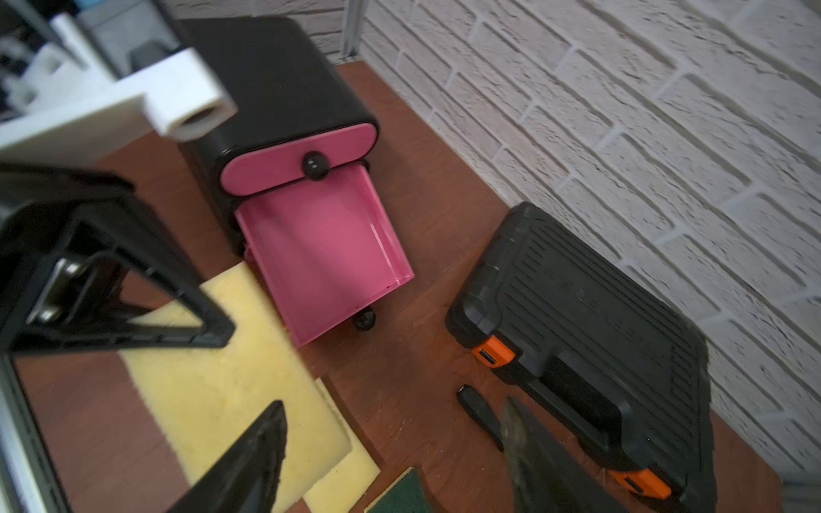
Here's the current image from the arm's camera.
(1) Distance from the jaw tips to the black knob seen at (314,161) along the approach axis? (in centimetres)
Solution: 24.7 centimetres
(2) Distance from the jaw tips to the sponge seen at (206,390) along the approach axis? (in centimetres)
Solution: 2.8 centimetres
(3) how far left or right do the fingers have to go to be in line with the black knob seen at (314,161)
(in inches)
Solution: left: 3.5 inches
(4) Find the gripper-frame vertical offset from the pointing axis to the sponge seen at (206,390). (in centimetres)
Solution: down: 2.4 centimetres
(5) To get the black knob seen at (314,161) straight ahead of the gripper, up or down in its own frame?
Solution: up
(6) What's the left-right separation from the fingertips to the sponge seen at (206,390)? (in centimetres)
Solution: left: 8.7 centimetres
